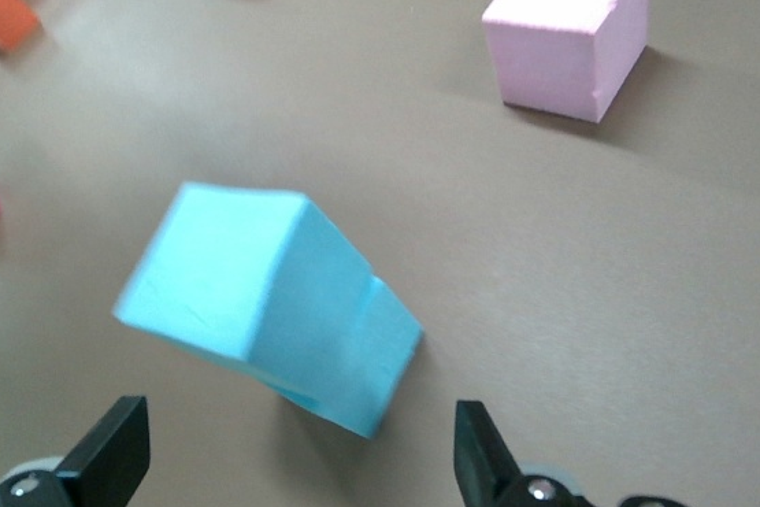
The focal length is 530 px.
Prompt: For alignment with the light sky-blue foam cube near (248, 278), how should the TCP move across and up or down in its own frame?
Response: left by 1.8 centimetres, up by 4.0 centimetres

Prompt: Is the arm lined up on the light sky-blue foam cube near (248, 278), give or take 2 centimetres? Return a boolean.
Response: false

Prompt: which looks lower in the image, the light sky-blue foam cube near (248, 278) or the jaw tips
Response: the jaw tips

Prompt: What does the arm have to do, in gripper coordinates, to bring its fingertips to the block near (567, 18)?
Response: right by 12.1 centimetres, up by 14.5 centimetres, forward by 10.6 centimetres

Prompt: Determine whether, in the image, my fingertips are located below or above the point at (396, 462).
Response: above

